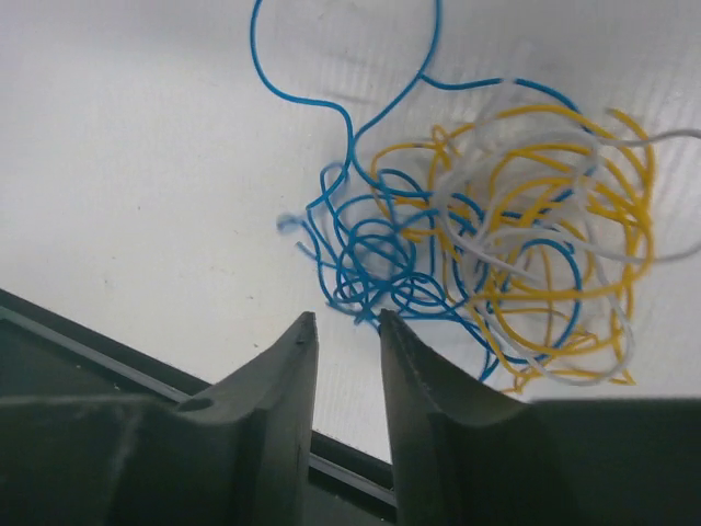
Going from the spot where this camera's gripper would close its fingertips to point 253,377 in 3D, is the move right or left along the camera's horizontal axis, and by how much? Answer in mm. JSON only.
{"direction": "left", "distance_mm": 19}

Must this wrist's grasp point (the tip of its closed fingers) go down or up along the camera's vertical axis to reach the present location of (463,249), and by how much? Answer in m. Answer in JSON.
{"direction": "up", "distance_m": 0.026}

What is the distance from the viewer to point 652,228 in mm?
155

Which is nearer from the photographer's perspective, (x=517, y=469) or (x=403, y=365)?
(x=517, y=469)

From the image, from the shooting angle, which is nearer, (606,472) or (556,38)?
(606,472)

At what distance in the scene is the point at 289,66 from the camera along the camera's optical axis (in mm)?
188

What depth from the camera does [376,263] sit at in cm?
19.9

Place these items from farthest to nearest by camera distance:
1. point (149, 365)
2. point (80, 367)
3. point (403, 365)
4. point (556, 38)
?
point (80, 367) > point (149, 365) > point (556, 38) > point (403, 365)

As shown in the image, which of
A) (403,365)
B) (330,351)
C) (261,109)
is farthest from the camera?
(330,351)

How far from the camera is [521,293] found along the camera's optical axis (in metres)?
0.176

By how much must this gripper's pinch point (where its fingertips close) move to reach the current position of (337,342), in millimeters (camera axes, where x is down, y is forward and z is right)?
(20, 71, -6)

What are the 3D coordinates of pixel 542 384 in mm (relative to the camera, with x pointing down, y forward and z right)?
(50, 188, 85)

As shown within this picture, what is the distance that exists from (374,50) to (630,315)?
0.148 metres

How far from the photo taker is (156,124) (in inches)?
8.76

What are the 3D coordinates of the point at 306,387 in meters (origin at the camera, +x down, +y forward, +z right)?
(0.029, 0.105, -0.011)

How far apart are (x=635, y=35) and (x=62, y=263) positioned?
13.11 inches

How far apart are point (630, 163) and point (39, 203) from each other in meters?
0.329

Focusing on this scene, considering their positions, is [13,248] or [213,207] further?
[13,248]

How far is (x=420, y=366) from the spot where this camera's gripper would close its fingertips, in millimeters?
60

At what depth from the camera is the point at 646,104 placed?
5.76 inches

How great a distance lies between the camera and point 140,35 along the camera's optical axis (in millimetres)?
211

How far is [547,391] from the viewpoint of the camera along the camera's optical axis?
0.617 ft

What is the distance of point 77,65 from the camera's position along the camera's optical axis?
0.230 metres

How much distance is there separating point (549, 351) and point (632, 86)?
10.4 centimetres

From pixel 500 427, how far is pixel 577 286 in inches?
5.91

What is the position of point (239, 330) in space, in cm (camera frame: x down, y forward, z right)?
(3.4, 24.3, -6.5)

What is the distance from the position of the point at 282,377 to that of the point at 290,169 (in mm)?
135
